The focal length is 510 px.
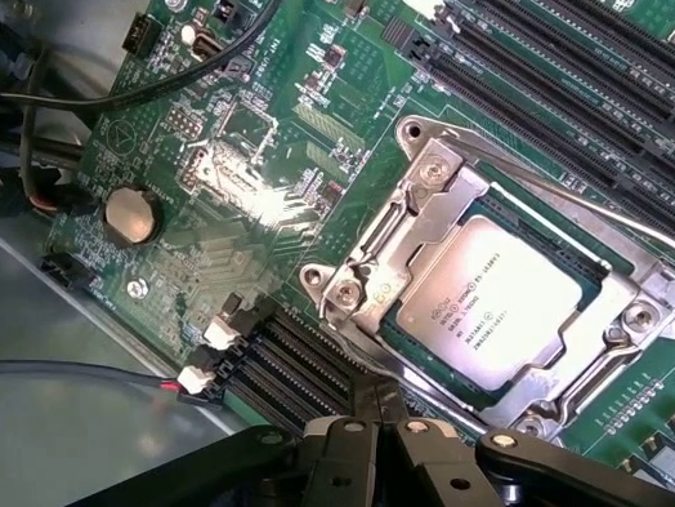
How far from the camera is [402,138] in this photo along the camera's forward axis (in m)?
0.15

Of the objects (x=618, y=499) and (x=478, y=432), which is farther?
(x=478, y=432)

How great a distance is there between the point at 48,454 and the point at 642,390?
17.0 cm

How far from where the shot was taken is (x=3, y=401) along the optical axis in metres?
0.14

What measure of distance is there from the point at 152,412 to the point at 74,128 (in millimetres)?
116

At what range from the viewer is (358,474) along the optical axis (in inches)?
3.57

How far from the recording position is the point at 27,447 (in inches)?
5.38

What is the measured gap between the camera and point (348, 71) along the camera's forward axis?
0.502ft

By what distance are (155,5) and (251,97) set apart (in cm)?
4.5

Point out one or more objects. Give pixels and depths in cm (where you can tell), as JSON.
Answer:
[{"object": "seated cpu", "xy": [486, 302], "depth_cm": 14.7}, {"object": "loose cable", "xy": [211, 62]}]

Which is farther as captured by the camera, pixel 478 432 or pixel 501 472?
pixel 478 432

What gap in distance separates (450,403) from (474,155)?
0.08 m

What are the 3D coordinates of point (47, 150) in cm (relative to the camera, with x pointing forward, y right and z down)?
(19.5, -11.3, -4.0)

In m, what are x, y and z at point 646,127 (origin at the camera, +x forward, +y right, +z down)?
(0.132, 0.081, -0.033)

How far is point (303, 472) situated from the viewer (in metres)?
0.10

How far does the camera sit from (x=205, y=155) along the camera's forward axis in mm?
171

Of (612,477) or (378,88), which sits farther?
(378,88)

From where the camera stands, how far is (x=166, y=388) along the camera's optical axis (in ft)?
0.59
